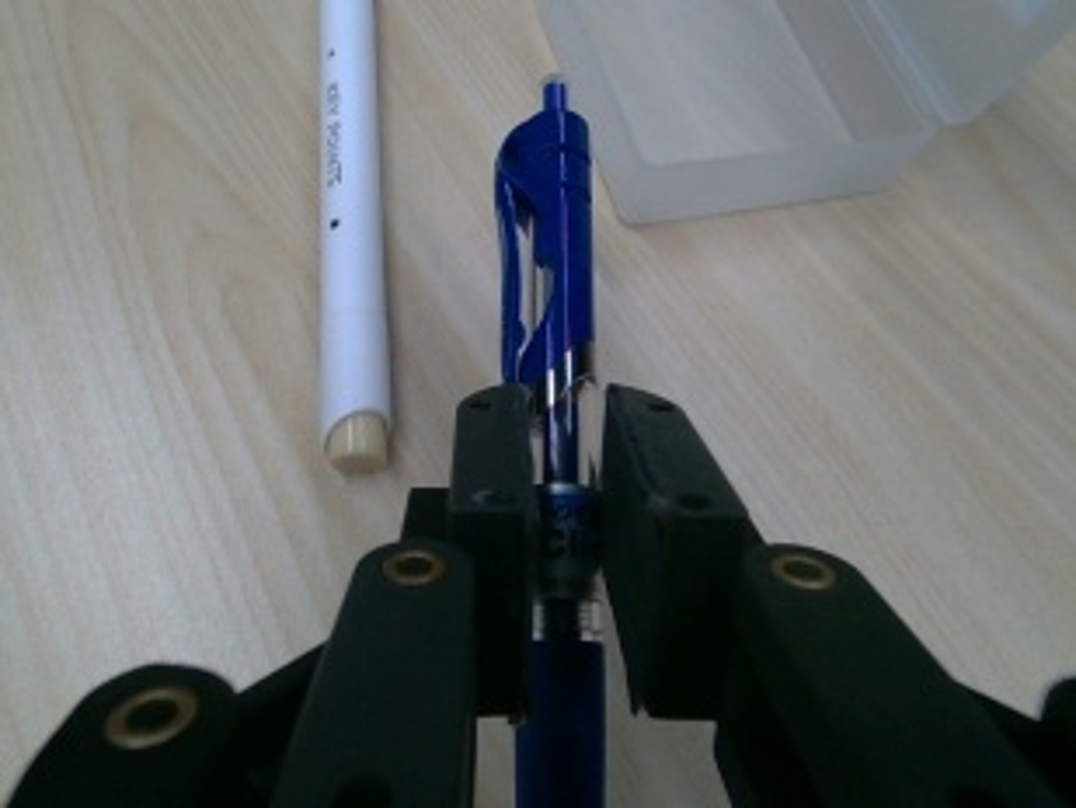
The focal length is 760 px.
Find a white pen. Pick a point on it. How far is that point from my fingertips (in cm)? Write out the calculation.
Where the fingertips would meet: at (546, 434), depth ≈ 11.2 cm
White pen: at (349, 266), depth ≈ 14.7 cm
Ahead = object depth - fingertip depth = 14.7 - 11.2 = 3.5 cm
Right of the fingertips ≈ -3.5 cm
Down from the fingertips ≈ -3.0 cm
Distance = sqrt(ahead^2 + right^2 + down^2) = sqrt(3.5^2 + (-3.5)^2 + (-3.0)^2) = 5.8 cm
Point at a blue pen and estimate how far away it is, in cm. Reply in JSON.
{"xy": [541, 186], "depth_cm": 11.5}
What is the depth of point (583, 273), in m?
0.11
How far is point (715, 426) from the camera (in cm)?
15.1
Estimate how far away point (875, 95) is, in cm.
19.1
